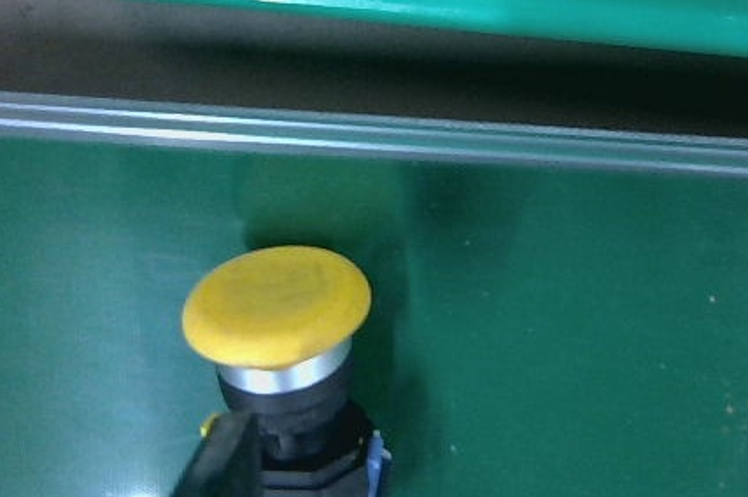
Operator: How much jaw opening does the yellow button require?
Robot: 39 mm
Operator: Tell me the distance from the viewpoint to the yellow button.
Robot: 170 mm
